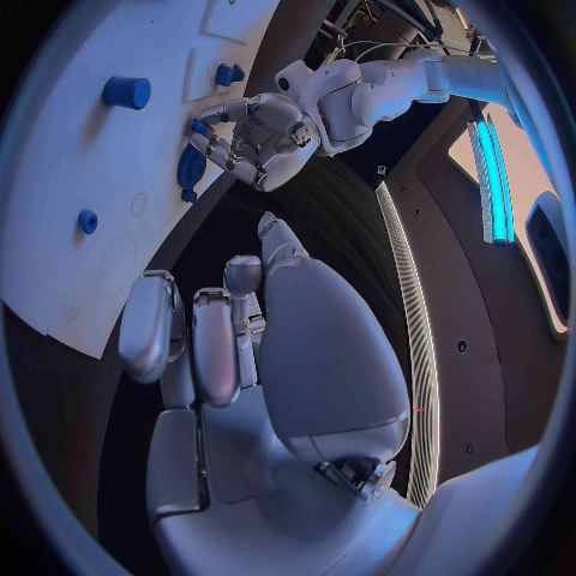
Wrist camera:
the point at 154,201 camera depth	7.7 inches.
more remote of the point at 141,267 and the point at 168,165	The point at 141,267.
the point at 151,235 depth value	8.9 inches.
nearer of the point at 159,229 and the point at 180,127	The point at 180,127.
